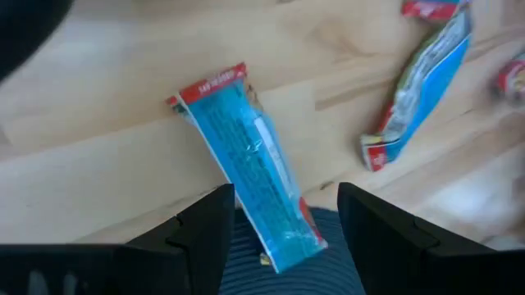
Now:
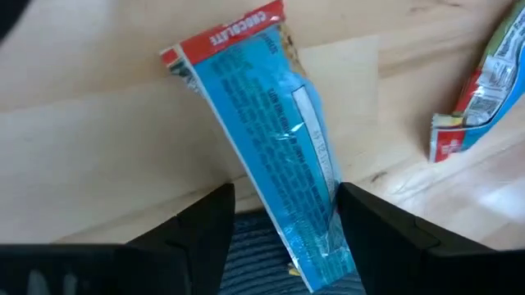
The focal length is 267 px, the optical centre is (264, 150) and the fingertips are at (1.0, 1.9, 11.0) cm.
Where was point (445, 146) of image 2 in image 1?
[375, 158]
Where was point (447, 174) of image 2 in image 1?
[387, 181]
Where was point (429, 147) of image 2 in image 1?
[364, 160]
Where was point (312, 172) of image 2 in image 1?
[271, 174]
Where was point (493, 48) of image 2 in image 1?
[402, 84]
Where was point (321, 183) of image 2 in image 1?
[278, 182]
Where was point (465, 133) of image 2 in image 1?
[385, 148]
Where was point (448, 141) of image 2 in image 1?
[376, 154]
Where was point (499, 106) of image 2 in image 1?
[406, 127]
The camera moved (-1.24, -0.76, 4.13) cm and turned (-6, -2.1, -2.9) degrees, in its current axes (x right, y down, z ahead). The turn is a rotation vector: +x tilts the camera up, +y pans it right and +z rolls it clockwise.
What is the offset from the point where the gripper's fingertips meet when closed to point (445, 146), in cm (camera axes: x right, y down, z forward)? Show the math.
Same point in image 1: (375, 158)
Lens distortion: small
With the camera's turn undone = (375, 158) rotated by (6, 2.1, 2.9) degrees = (387, 136)
Shift in x = 387 - 445 = -58 px
Pixels from centre = 387 - 264 = 123 px
Depth = (focal length · move right - pixels from centre · move ahead) / shift = (267 · (-1.24) - 123 · 4.13) / (-58) = (-331.08 - 507.99) / (-58) = -839.07 / (-58) = 14.5 cm
Right of the camera = (x - centre x) · depth / focal length = (445 - 264) · 14.5 / 267 = 9.8 cm
Down from the camera = (y - centre y) · depth / focal length = (146 - 150) · 14.5 / 267 = -0.2 cm
Offset = (right, down, depth) - fingertips = (9.8, -0.2, 14.5) - (1.0, 1.9, 11.0) = (8.8, -2.1, 3.5) cm
Between the fingers? no
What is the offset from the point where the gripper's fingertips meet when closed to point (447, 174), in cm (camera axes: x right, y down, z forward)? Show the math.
Same point in image 1: (387, 181)
Lens distortion: small
With the camera's turn undone = (387, 181) rotated by (6, 2.1, 2.9) degrees = (397, 160)
Shift in x = 397 - 447 = -50 px
Pixels from centre = 397 - 264 = 133 px
Depth = (focal length · move right - pixels from centre · move ahead) / shift = (267 · (-1.24) - 133 · 4.13) / (-50) = (-331.08 - 549.29) / (-50) = -880.37 / (-50) = 17.6 cm
Right of the camera ≈ 12.2 cm
Down from the camera ≈ 1.7 cm
Offset = (right, down, depth) - fingertips = (12.2, 1.7, 17.6) - (1.0, 1.9, 11.0) = (11.2, -0.2, 6.6) cm
Between the fingers? no
